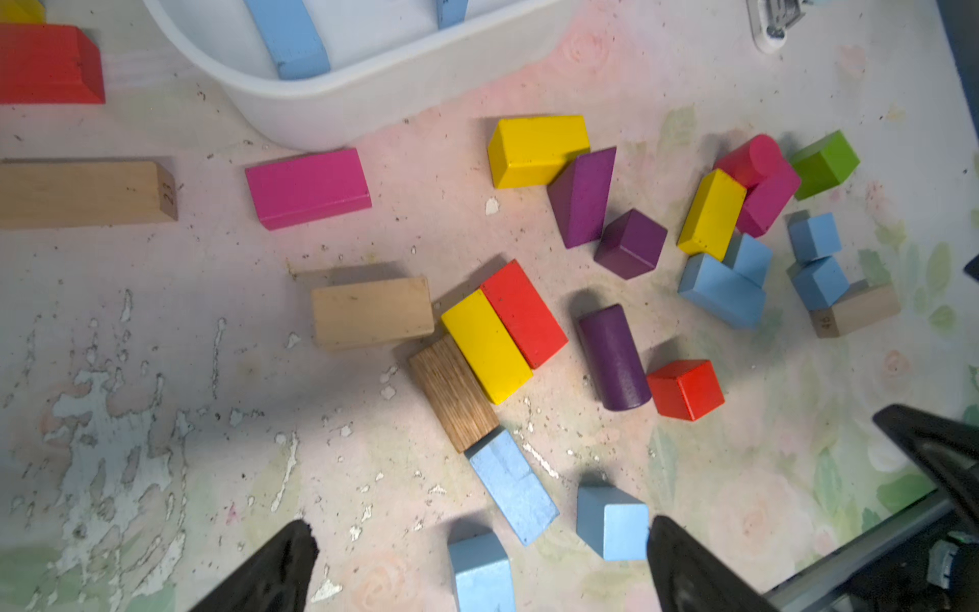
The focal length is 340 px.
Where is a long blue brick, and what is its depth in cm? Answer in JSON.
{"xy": [513, 486], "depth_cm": 19.9}
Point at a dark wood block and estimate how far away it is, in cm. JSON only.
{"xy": [453, 394], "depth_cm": 19.4}
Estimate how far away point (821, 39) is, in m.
0.314
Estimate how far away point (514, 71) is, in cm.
23.3
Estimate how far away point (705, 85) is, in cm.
27.6
